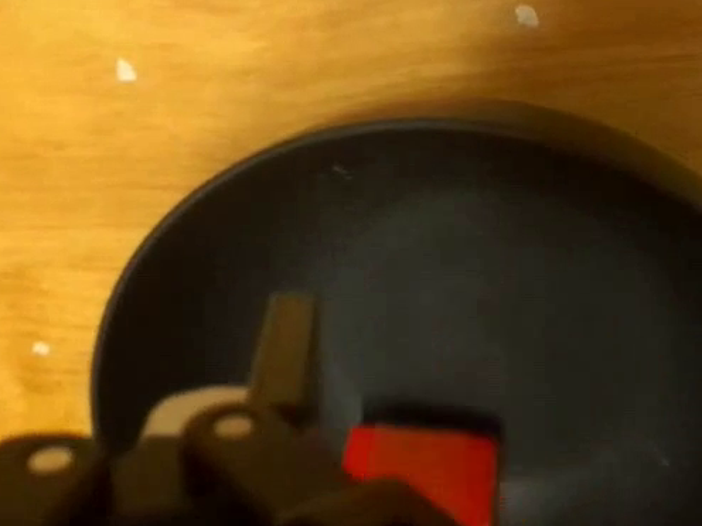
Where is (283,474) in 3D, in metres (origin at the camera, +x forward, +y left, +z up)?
(0.108, 0.007, -0.022)

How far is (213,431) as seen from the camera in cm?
11.5

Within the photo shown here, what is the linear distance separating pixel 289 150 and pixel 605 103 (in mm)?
76

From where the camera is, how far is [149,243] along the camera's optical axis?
0.25 m

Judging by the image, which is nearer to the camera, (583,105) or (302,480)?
(302,480)

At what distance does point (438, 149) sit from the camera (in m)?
0.24

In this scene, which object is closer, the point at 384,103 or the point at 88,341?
the point at 384,103

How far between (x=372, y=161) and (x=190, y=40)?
6.0cm

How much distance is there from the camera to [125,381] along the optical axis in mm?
263

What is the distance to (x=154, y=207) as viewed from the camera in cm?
28.8

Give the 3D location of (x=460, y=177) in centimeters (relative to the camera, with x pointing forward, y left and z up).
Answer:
(24.8, -2.6, 2.1)

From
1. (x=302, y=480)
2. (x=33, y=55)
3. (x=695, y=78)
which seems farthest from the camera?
(x=33, y=55)

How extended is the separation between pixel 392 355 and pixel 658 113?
9.5cm

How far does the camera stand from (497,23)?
239 mm

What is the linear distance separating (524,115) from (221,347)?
0.10 meters

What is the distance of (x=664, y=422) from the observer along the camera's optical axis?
26.0 cm

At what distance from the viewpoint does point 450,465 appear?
0.27m

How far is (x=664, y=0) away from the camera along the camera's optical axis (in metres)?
0.23

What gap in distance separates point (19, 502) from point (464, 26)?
0.17 m

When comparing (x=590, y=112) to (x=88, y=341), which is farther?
(x=88, y=341)

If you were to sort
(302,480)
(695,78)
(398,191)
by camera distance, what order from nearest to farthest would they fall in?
(302,480), (695,78), (398,191)

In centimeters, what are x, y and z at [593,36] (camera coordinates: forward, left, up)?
(23.4, -5.5, 5.2)

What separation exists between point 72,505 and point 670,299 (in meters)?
0.18
